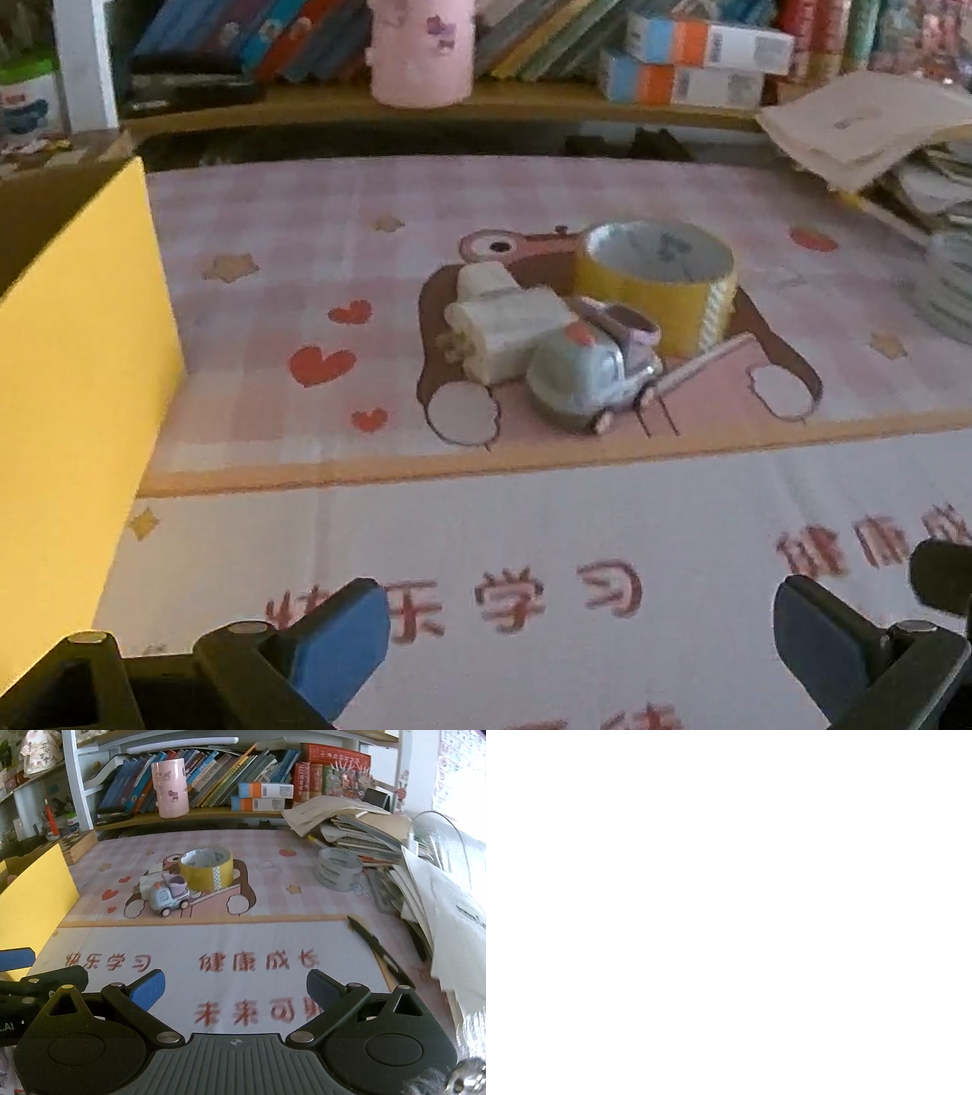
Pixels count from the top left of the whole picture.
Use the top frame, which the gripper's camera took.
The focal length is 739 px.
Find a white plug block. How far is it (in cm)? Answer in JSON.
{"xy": [495, 326], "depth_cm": 34.5}
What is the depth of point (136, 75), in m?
0.519
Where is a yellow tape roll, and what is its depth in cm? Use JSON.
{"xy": [657, 285], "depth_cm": 36.3}
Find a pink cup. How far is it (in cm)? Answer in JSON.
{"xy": [423, 9], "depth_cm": 50.7}
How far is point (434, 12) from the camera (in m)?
0.510
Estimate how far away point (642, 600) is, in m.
0.266
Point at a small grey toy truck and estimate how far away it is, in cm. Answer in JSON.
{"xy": [596, 375], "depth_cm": 31.7}
